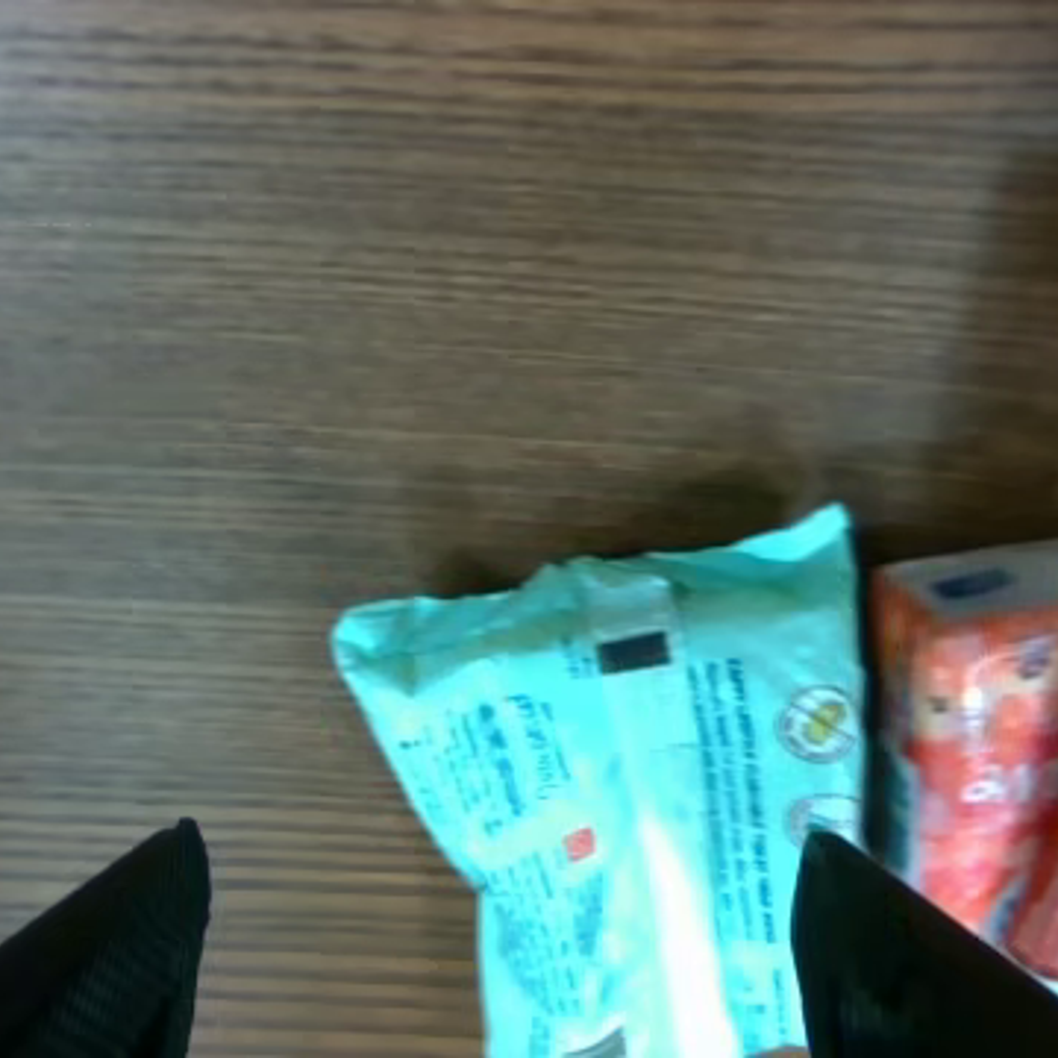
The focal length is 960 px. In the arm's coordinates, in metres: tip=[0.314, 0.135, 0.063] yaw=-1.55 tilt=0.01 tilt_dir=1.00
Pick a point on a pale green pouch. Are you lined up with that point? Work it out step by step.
Pale green pouch: at (615, 706)
Going straight down, the gripper lands at: (504, 627)
Offset right in the picture ≈ 0.017 m
Offset up in the picture ≈ -0.011 m
Picture right, in the arm's axes = (cos(yaw), sin(yaw)) = (cos(-1.55), sin(-1.55)) = (0.021, -1.000)
Picture up, in the arm's axes = (-sin(yaw), cos(yaw)) = (1.000, 0.021)
Move = offset right × picture right + offset up × picture up = 0.017 × (0.021, -1.000) + (-0.011) × (1.000, 0.021) = (-0.011, -0.017) m
New position = tip + move = (0.314, 0.135) + (-0.011, -0.017) = (0.303, 0.118) m
Distance to move = √((-0.011)² + (-0.017)²) = 0.02025 m
Lined up (within 0.02 m)? 0.02025 ≥ 0.02, so no
